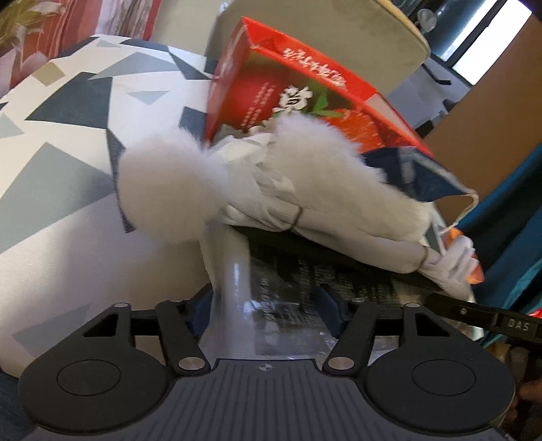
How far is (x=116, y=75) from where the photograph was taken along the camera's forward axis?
0.279 meters

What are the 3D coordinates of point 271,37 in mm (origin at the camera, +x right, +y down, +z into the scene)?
(8, -322, 339)

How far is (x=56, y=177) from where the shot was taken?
0.534 ft

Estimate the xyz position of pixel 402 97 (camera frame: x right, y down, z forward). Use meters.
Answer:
(0.810, -0.781, 1.197)

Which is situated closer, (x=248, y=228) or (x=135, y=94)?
(x=248, y=228)

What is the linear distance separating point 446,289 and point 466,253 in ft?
0.139

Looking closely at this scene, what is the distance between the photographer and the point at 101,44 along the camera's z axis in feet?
1.033

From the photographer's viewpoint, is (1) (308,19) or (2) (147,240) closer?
(2) (147,240)

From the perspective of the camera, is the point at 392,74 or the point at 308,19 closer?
the point at 308,19

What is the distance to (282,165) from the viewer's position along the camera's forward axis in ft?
0.559

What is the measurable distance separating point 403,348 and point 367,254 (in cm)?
13.0

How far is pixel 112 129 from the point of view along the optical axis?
0.223m

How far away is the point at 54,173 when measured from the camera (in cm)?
16.3

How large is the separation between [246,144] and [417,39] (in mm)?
528

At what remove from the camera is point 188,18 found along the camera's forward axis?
1122mm

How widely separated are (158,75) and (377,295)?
426 millimetres

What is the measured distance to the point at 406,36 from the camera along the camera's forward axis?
1.180 ft

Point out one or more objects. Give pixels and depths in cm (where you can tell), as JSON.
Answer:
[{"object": "clear plastic bag", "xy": [281, 312]}, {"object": "patterned table", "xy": [60, 190], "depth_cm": 16.1}, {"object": "red box", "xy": [288, 98], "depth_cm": 22.4}]
